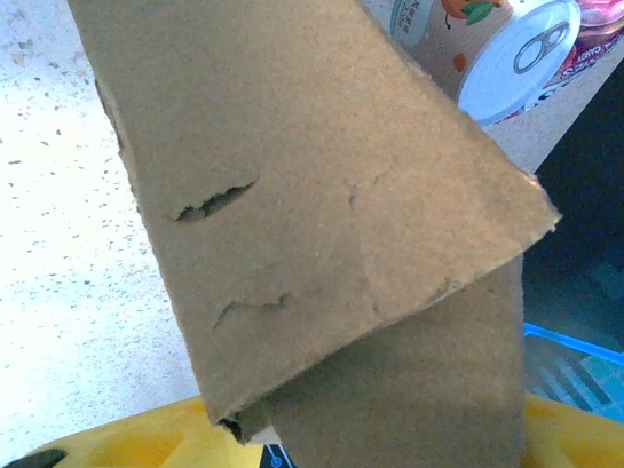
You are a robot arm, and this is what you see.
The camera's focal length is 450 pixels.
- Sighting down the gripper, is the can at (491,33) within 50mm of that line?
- no
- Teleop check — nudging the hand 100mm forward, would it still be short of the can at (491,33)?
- yes
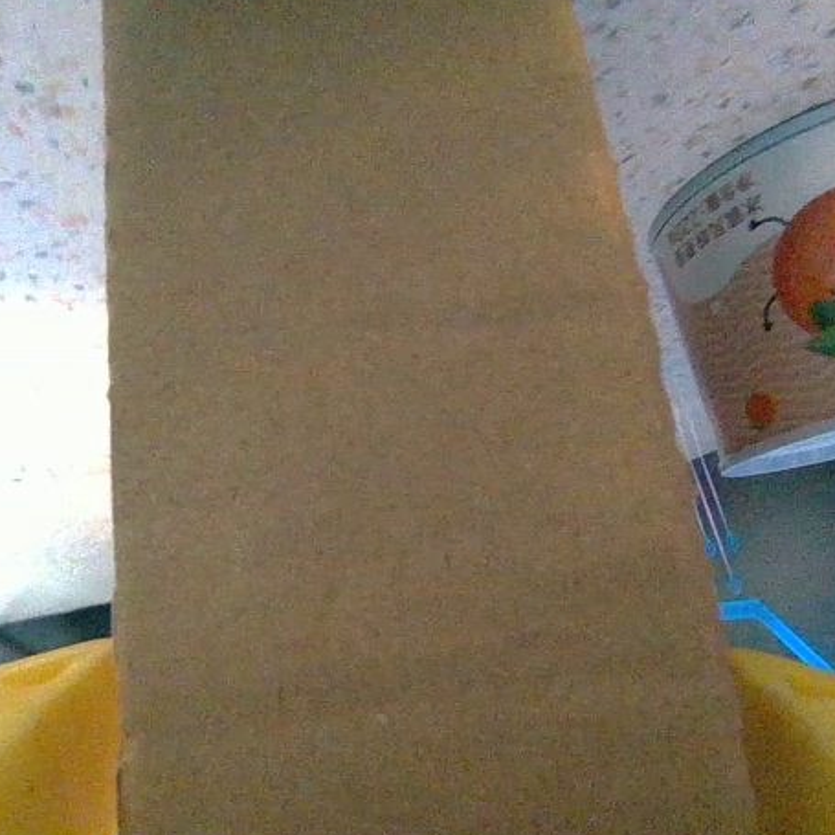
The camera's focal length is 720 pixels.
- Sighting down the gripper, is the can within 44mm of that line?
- no
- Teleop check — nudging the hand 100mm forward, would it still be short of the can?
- no
